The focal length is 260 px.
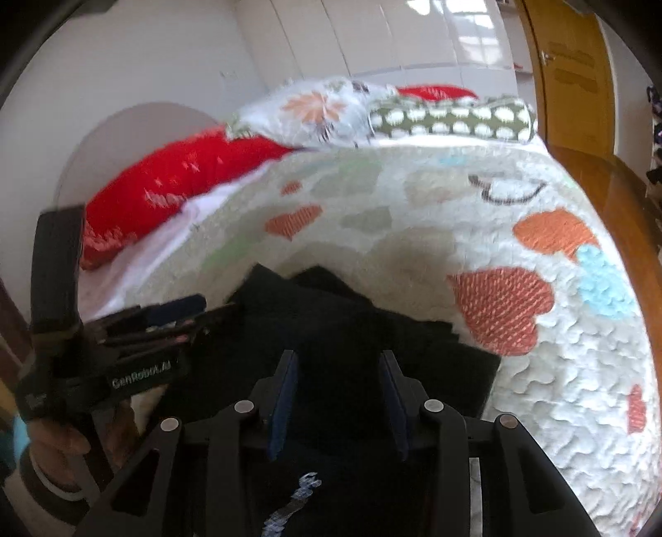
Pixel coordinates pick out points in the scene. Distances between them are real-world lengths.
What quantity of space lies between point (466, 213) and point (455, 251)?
72 mm

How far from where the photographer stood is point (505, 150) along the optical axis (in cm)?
35.2

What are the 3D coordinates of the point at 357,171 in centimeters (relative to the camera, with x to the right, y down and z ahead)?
(4.3, -21.4, 41.2)

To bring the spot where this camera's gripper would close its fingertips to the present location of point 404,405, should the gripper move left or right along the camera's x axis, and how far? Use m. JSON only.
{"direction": "right", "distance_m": 0.023}

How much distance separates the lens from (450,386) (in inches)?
4.48

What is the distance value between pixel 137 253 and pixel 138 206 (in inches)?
5.99

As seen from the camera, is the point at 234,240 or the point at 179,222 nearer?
the point at 234,240

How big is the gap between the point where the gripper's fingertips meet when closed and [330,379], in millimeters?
10

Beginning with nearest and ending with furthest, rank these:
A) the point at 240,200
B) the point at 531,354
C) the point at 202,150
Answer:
1. the point at 531,354
2. the point at 240,200
3. the point at 202,150

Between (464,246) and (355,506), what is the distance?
0.226 metres

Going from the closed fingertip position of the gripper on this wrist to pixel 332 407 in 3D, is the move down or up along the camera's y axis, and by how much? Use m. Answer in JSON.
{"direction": "down", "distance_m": 0.022}

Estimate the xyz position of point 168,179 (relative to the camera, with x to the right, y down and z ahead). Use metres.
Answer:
(-0.502, -0.348, 0.603)

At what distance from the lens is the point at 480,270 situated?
195 millimetres

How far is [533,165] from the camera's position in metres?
0.291

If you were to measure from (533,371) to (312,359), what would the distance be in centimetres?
14.8

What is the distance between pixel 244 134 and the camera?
2.027 ft

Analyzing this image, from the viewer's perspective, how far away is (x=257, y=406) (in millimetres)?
79

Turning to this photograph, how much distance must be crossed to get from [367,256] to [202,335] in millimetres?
174

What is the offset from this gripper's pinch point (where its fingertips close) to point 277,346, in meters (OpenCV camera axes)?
(-0.036, -0.003, 0.026)

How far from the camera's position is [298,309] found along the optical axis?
17.2 cm

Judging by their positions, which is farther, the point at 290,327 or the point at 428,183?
the point at 428,183

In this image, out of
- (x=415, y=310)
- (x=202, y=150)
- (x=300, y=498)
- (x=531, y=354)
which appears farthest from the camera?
(x=202, y=150)

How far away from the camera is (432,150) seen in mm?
418

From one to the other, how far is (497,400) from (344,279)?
17.0cm

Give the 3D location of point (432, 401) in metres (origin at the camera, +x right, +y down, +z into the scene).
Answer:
(0.034, 0.036, 0.076)

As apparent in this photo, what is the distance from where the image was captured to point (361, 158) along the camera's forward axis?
0.460 metres
